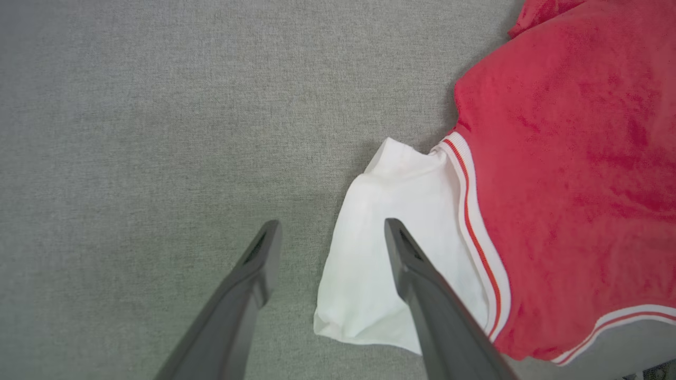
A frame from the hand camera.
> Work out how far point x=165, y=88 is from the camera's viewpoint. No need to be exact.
Looks like 17 cm.
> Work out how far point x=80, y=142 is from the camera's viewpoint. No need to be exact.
Looks like 16 cm.
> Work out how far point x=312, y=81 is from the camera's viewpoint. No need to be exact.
Looks like 18 cm.
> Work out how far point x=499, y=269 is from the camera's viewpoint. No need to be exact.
Looks like 16 cm.
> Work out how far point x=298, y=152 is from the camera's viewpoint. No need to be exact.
Looks like 17 cm.
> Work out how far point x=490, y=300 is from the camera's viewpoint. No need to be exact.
Looks like 16 cm.
